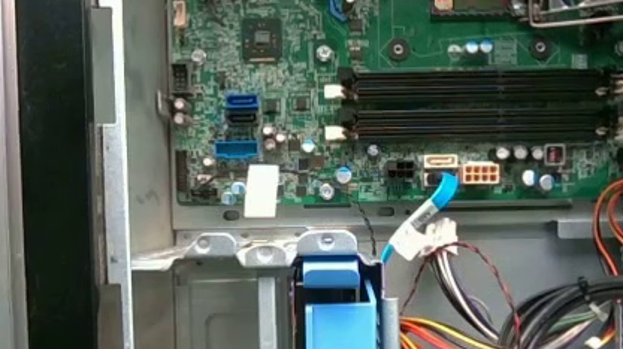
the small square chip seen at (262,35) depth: 30.6 cm.
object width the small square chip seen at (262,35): 2.0 cm.
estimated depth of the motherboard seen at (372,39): 30.8 cm.
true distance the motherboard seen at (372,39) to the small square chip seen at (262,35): 5.8 cm.
